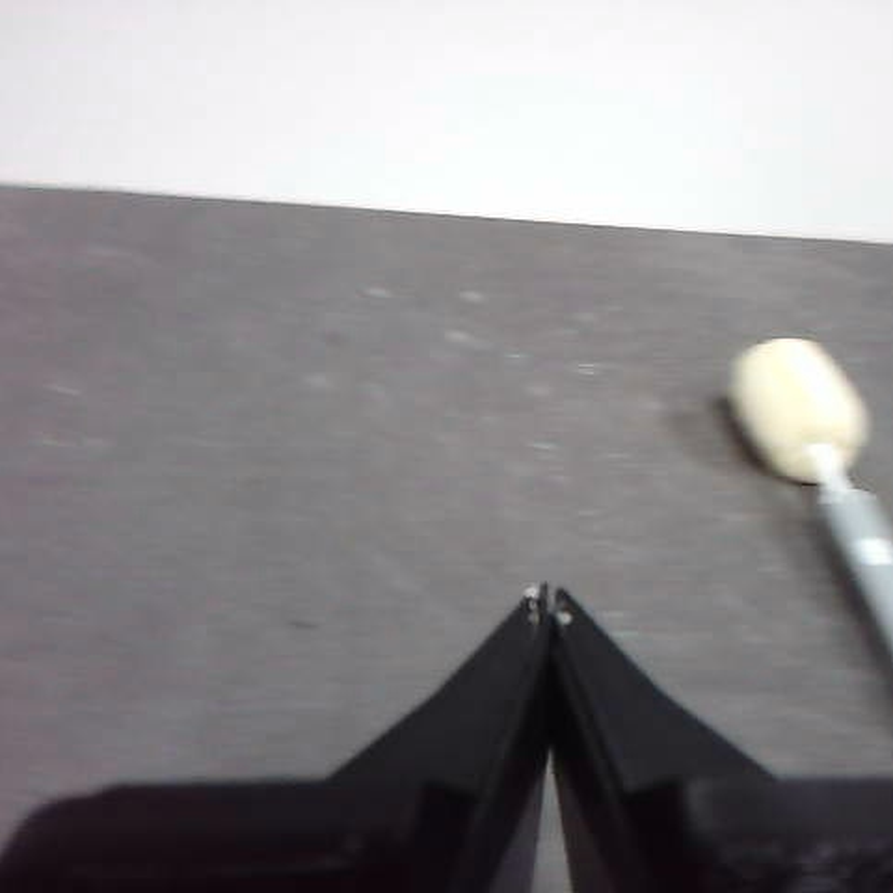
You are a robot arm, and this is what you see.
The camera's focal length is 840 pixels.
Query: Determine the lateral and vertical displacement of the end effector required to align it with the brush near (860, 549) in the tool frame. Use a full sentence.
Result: The in-plane displacement from the gripper axis to the brush near (860, 549) amounts to 133 mm right and 95 mm down.
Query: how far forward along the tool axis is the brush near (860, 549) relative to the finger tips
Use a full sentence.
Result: In the gripper's forward direction, the gap from the tips to the brush near (860, 549) measures 208 mm.
